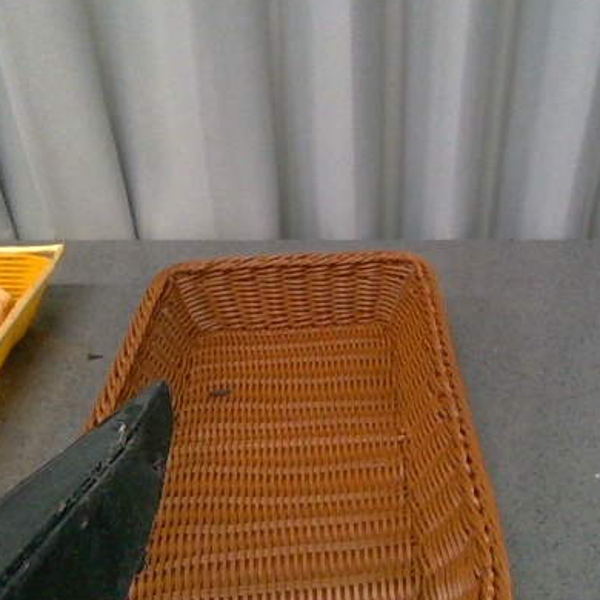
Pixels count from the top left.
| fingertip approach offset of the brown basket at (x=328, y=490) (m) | 0.20 |
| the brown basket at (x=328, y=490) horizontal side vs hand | left |
